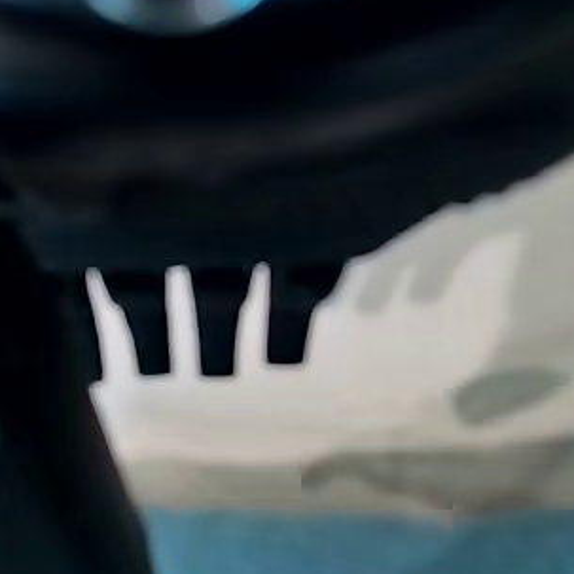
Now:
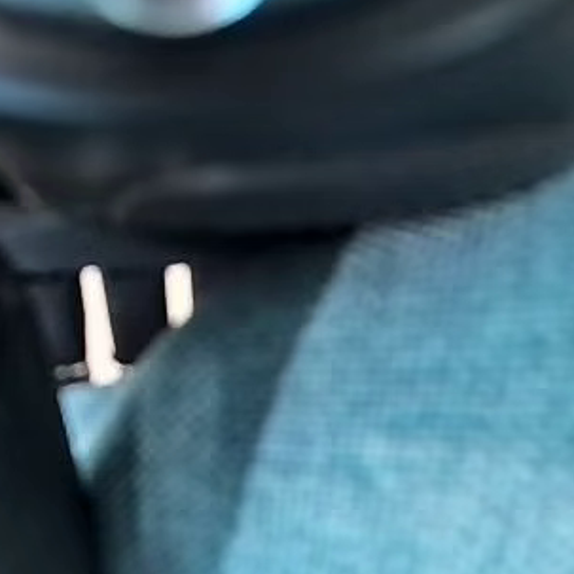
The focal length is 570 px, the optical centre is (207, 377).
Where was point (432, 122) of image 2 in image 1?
on the gripper
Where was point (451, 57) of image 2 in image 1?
on the gripper
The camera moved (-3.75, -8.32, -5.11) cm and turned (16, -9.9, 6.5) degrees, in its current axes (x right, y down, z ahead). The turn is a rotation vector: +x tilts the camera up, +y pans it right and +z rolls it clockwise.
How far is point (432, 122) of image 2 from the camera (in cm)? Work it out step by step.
Same point in image 1: it moves with the camera, so can't triangulate
Estimated depth ≈ 5.4 cm
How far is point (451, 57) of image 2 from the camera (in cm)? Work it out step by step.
Same point in image 1: it moves with the camera, so can't triangulate
Estimated depth ≈ 4.8 cm
